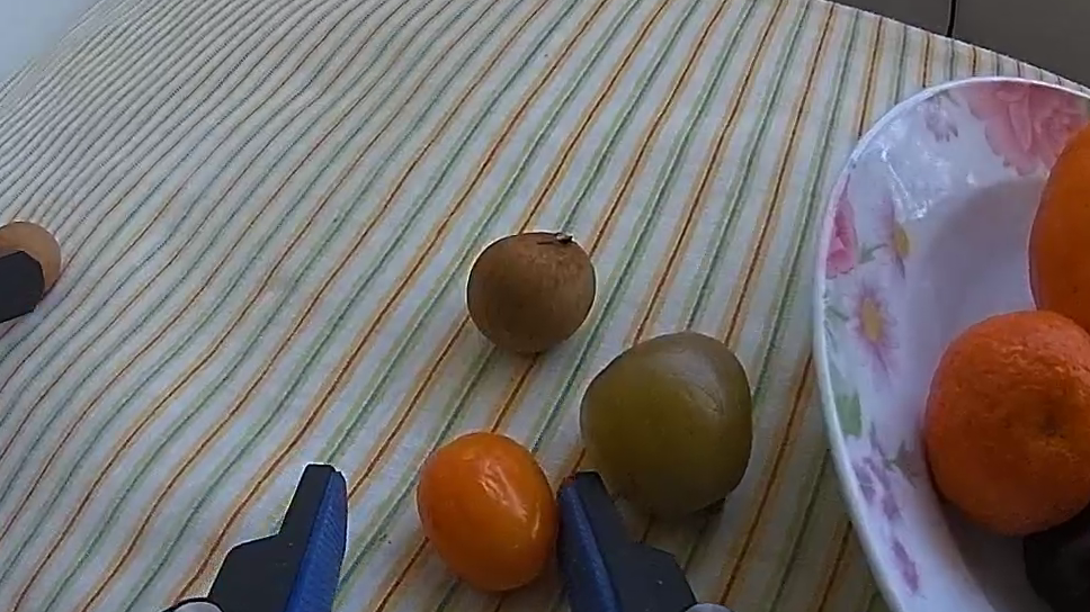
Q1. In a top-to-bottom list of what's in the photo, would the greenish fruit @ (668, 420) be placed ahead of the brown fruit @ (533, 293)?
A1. no

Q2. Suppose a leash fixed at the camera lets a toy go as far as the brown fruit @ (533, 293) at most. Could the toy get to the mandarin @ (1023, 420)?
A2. yes

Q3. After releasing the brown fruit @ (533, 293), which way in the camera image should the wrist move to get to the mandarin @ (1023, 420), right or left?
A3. right

